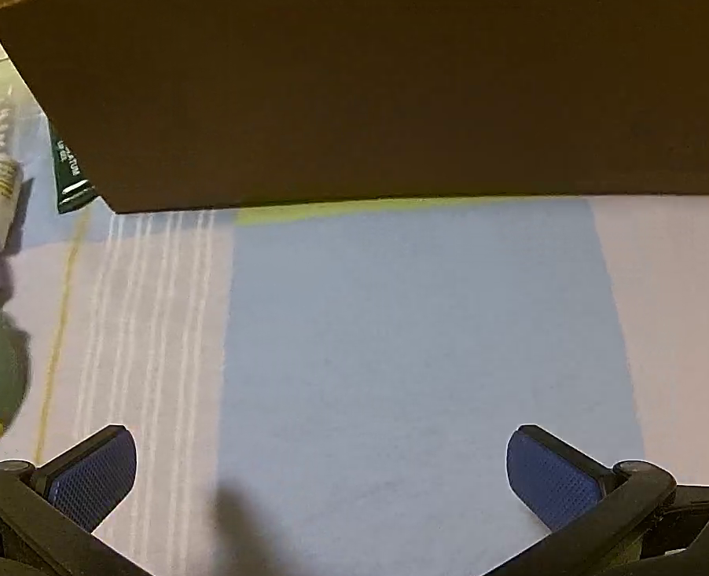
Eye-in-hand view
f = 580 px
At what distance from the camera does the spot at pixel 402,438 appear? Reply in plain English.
The distance from the camera to the spot at pixel 402,438 is 19.3 cm.
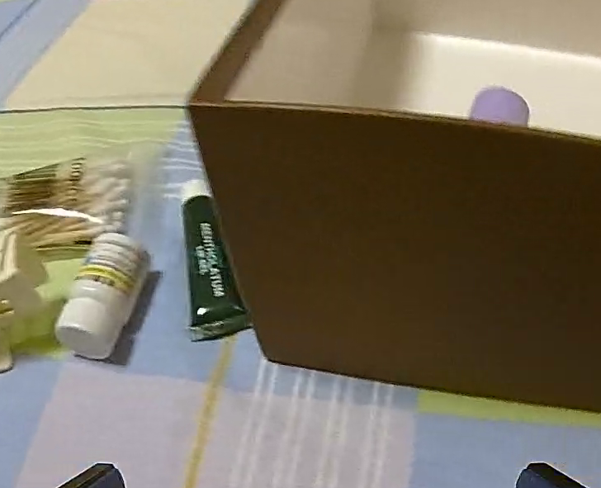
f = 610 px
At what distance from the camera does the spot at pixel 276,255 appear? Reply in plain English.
The distance from the camera to the spot at pixel 276,255 is 17.9 cm.
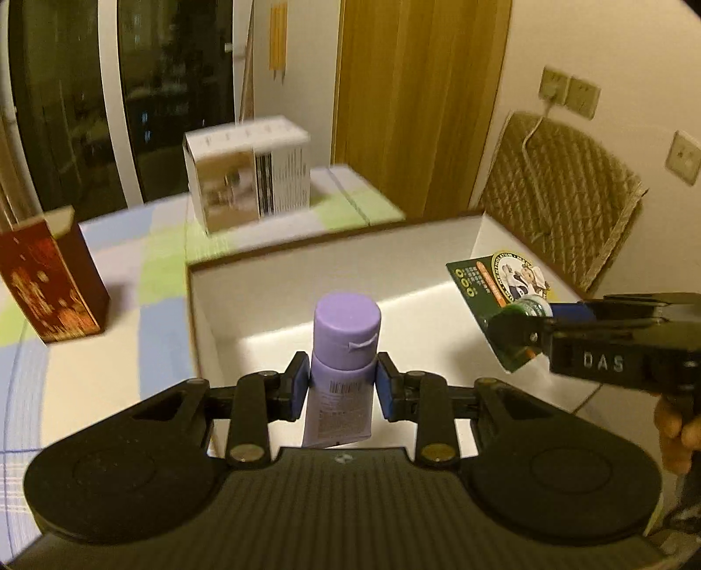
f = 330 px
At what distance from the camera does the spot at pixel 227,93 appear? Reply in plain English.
The distance from the camera to the spot at pixel 227,93 is 135.0 cm.
